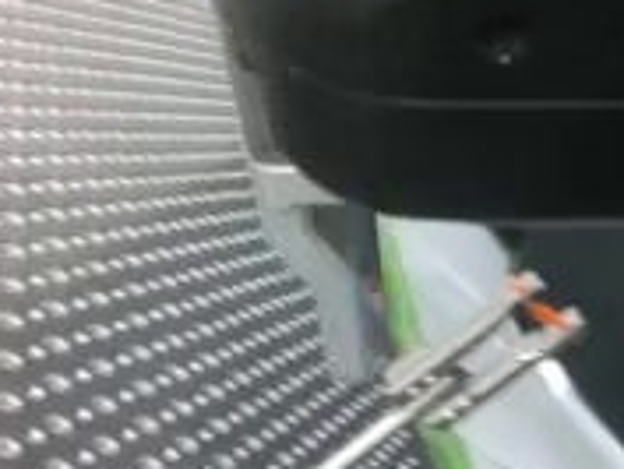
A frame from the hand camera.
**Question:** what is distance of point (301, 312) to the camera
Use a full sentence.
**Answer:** Point (301, 312) appears at a camera distance of 60.8 centimeters.

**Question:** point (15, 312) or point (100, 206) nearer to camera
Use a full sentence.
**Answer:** When point (15, 312) and point (100, 206) are compared by distance to the camera, the closer is point (15, 312).

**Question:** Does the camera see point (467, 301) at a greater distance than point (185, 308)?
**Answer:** Yes.

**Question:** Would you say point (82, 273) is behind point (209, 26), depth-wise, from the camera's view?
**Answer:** No.

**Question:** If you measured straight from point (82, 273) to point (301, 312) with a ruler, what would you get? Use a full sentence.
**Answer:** The estimated distance from point (301, 312) to point (82, 273) is 16.7 centimeters.

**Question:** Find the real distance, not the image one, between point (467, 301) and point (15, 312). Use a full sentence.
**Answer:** Between point (467, 301) and point (15, 312), the distance is 55.2 centimeters.

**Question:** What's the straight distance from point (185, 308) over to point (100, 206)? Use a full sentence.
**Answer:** The direct distance between point (185, 308) and point (100, 206) works out to 6.0 centimeters.

